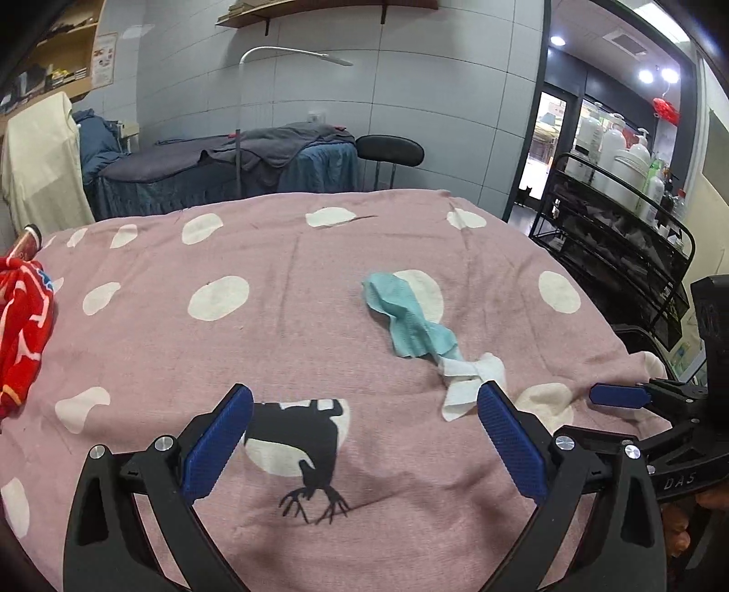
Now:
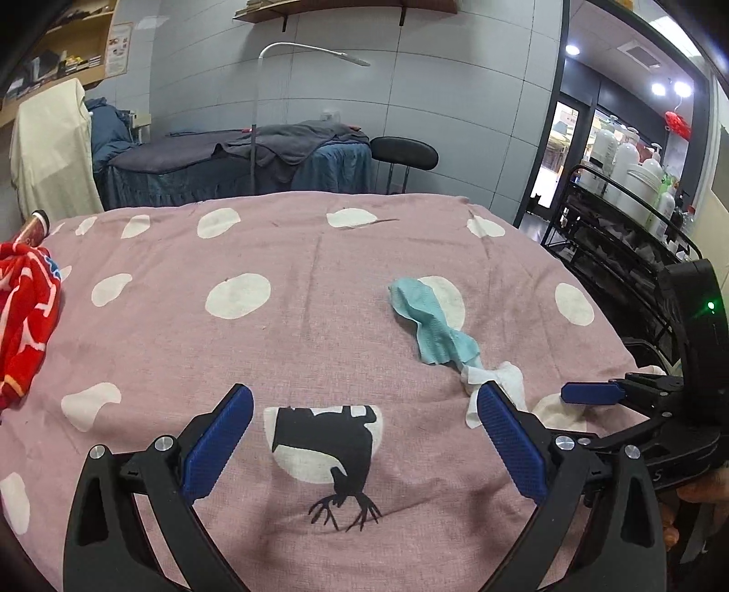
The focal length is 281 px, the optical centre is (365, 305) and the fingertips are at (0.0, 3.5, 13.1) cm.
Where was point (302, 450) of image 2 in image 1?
[271, 443]
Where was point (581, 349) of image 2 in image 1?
[567, 338]
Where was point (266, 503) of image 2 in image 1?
[239, 495]
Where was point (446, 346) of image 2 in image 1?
[421, 338]
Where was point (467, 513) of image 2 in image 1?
[438, 508]
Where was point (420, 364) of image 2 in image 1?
[395, 358]
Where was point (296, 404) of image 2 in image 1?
[269, 399]
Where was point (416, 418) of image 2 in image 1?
[385, 411]
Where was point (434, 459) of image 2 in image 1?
[405, 452]
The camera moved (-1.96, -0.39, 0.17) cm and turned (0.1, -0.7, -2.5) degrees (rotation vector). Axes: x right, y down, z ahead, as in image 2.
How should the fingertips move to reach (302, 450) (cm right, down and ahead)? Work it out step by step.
In image 1: (271, 443)
Lens distortion: too large to triangulate
Estimated depth ≈ 13.4 cm
Right of the camera ≈ -3.4 cm
Down from the camera ≈ 7.8 cm
From the fingertips = (right, down, depth) - fingertips = (-3.4, 7.8, 13.4) - (0.0, 3.5, 13.1) = (-3.4, 4.3, 0.3) cm
Would the fingertips close on that exact spot? no
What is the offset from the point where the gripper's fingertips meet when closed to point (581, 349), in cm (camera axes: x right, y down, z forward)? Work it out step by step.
In image 1: (567, 338)
Lens distortion: too large to triangulate
Estimated depth ≈ 24.1 cm
Right of the camera ≈ 24.1 cm
Down from the camera ≈ 5.0 cm
From the fingertips = (right, down, depth) - fingertips = (24.1, 5.0, 24.1) - (0.0, 3.5, 13.1) = (24.1, 1.5, 11.0) cm
Would the fingertips close on that exact spot? no
